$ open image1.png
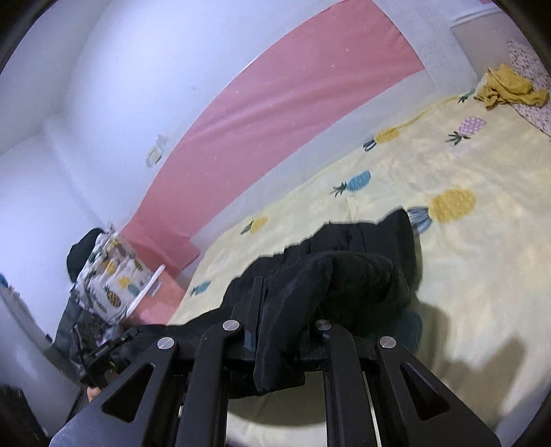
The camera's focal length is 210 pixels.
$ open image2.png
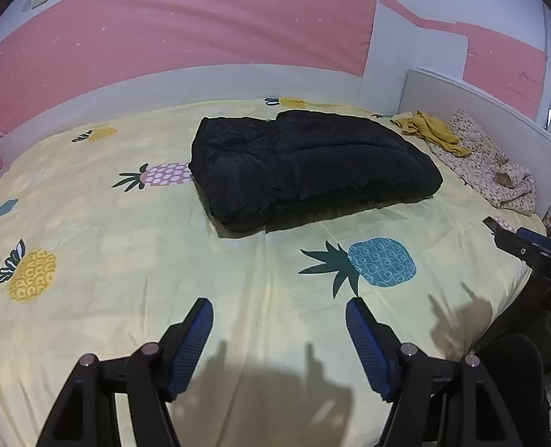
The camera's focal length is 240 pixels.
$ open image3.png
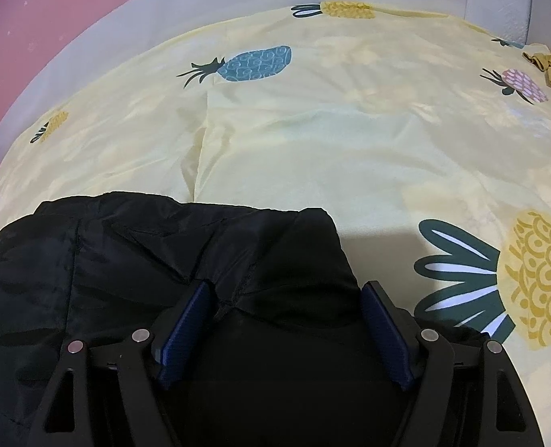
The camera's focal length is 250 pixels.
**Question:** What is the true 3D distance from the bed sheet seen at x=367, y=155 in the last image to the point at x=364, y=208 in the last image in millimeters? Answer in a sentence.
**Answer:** They're about 46 mm apart.

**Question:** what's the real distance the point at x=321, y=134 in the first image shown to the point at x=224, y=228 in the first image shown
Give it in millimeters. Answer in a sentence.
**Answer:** I'd say 792 mm.

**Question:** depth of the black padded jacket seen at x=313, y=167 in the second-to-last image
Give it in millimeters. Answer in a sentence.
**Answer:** The camera is 311 mm from the black padded jacket seen at x=313, y=167 in the second-to-last image.

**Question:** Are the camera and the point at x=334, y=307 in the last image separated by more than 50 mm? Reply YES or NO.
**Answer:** YES

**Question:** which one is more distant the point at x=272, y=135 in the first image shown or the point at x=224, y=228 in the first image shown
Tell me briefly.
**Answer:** The point at x=224, y=228 in the first image shown.

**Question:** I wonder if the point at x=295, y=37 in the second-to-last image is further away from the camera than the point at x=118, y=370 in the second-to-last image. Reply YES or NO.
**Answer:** YES

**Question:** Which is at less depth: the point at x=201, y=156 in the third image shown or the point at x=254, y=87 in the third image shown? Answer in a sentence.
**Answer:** I'd say the point at x=201, y=156 in the third image shown.

